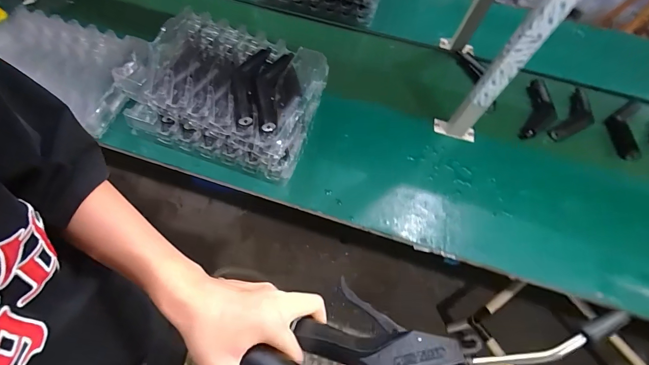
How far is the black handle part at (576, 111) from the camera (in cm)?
91.5
